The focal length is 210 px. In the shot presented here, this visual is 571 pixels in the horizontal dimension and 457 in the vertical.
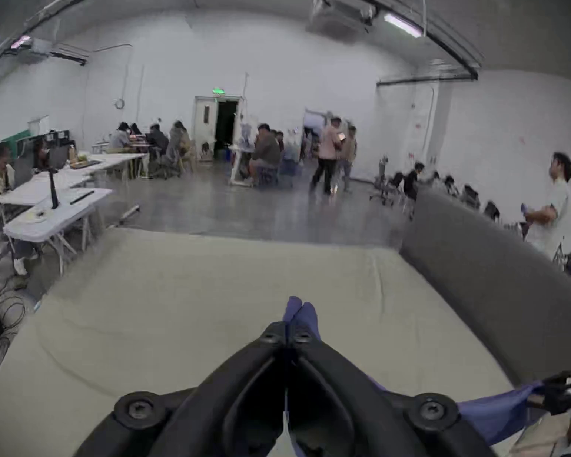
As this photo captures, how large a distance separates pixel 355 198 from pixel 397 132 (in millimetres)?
4152

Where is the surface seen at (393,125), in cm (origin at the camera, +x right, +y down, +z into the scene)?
(400.3, -384.9, 659.3)

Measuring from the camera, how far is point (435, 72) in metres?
4.543

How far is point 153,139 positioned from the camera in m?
3.574

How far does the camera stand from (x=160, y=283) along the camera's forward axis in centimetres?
75.7

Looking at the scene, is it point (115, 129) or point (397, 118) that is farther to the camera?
point (397, 118)

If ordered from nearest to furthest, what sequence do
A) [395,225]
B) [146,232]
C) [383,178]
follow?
[146,232]
[395,225]
[383,178]

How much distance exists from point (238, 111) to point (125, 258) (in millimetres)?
6236

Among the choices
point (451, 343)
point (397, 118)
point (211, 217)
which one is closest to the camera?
point (451, 343)

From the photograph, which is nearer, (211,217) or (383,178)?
(211,217)

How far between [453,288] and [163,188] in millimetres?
4163

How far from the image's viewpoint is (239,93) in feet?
18.062

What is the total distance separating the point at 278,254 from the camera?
1143 millimetres

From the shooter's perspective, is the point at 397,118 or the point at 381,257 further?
the point at 397,118

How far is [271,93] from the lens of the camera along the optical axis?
18.594 ft

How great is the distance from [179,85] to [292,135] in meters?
4.027

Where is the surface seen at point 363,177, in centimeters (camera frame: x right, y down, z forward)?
(289.7, -190.9, 738.5)

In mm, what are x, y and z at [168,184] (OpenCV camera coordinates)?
(-2275, -866, 3663)

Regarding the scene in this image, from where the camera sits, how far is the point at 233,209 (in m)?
3.064

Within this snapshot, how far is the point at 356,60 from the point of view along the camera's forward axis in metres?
5.404

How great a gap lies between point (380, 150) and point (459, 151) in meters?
2.919

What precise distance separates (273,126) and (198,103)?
250.5 centimetres

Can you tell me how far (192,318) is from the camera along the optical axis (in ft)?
2.114
